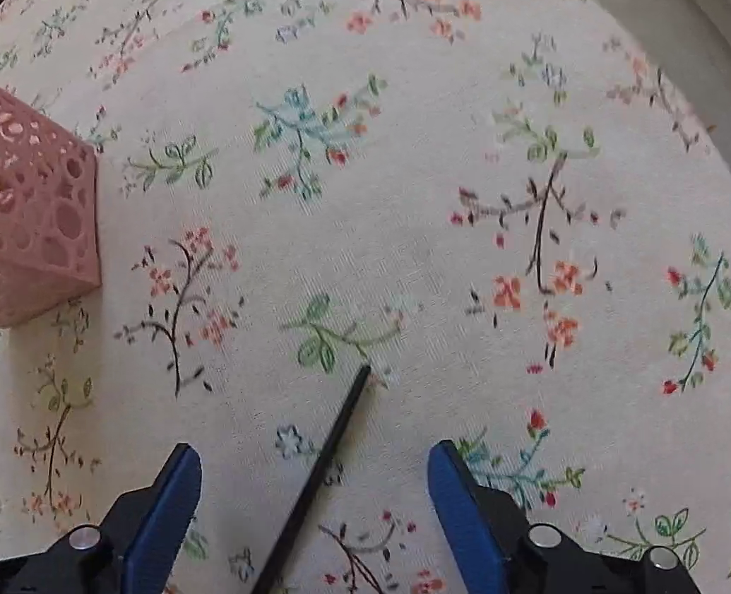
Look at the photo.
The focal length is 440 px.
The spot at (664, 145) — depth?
4.9 in
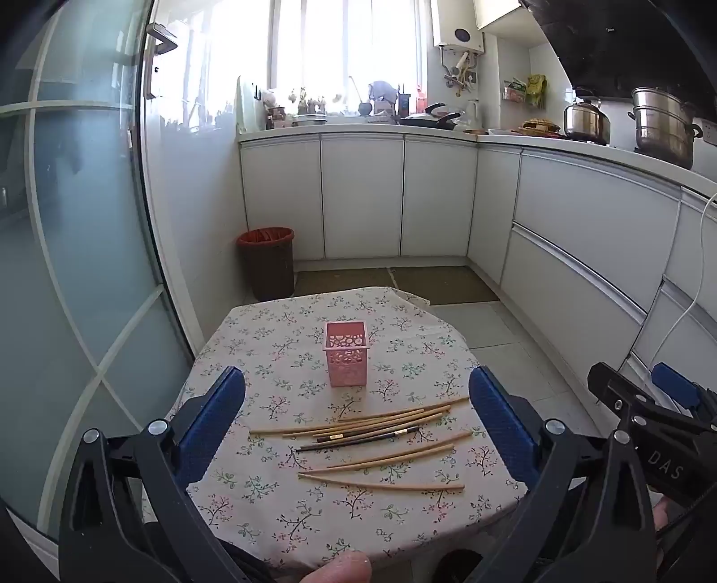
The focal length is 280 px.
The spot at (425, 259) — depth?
60.6 in
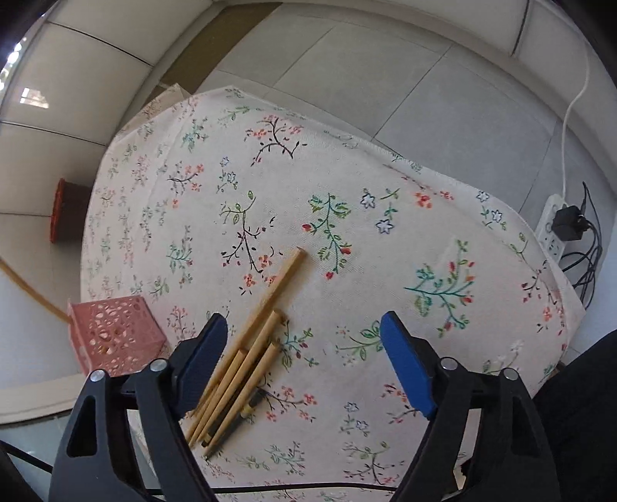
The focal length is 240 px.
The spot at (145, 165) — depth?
9.7 in
